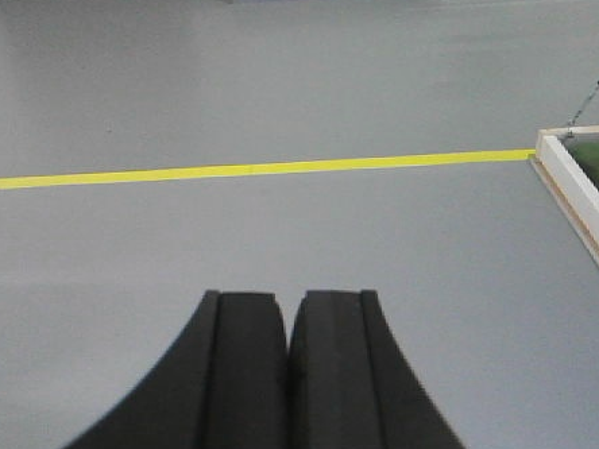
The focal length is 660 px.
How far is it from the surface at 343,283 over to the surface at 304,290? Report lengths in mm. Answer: 85
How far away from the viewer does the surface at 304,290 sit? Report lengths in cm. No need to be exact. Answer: 141
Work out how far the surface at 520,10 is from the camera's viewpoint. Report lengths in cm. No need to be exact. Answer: 271
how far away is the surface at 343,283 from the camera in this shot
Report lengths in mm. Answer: 1418
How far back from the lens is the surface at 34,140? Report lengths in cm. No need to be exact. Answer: 202
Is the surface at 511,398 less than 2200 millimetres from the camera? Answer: yes
